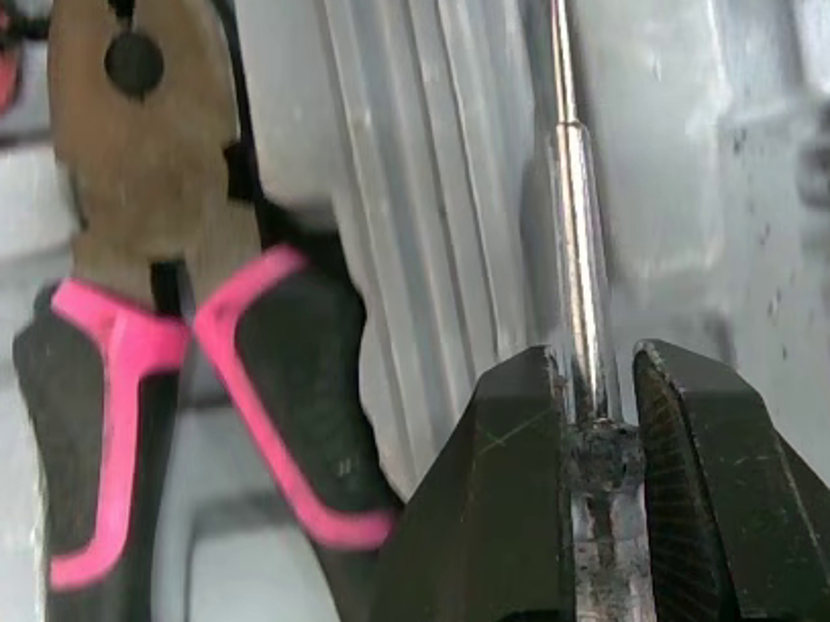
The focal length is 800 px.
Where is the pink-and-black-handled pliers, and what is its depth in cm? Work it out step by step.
Position in the image: (143, 90)
Opposite edges: (15, 349), (359, 307)
Apparent span = √((359 − 15)² + (349 − 307)²) = 347 px
Physical span ≈ 4.9 cm
Depth = focal length × physical span / apparent span = 800 × 4.9 / 347 = 11.3 cm
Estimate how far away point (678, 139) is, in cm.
11.0
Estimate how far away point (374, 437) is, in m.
0.113
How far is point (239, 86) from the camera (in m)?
0.112
